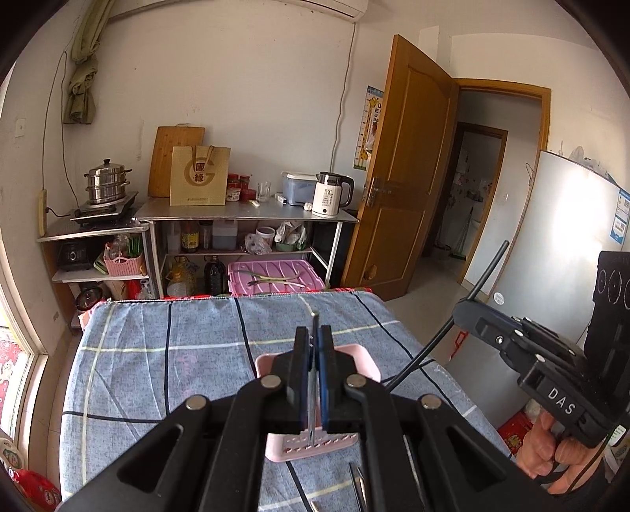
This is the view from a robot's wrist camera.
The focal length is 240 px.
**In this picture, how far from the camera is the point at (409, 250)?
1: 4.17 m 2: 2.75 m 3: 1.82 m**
3: 1.82 m

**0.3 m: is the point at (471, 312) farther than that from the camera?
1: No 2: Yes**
1: No

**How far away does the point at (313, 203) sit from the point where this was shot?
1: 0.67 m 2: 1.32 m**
2: 1.32 m

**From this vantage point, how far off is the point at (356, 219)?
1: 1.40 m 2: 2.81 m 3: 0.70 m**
1: 1.40 m

